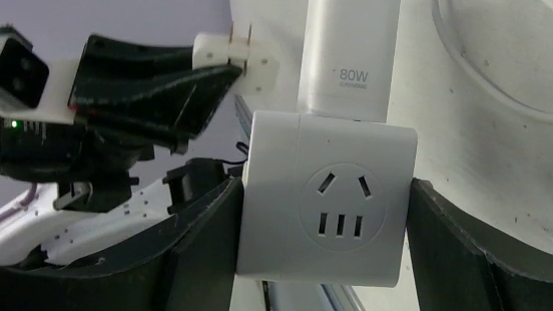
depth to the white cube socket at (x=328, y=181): 13.1 centimeters
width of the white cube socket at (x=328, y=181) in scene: 5.4 centimeters
